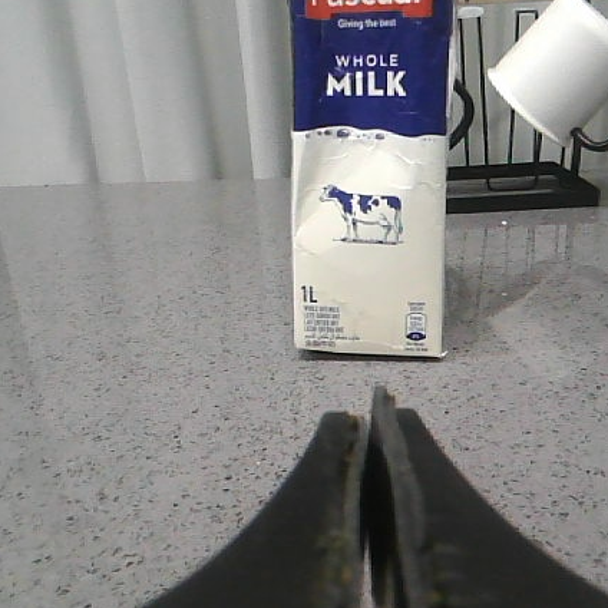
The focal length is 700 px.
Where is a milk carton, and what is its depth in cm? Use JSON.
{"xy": [372, 42], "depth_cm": 30.0}
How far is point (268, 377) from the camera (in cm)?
34.2
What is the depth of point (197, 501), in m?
0.256
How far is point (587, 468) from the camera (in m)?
0.264
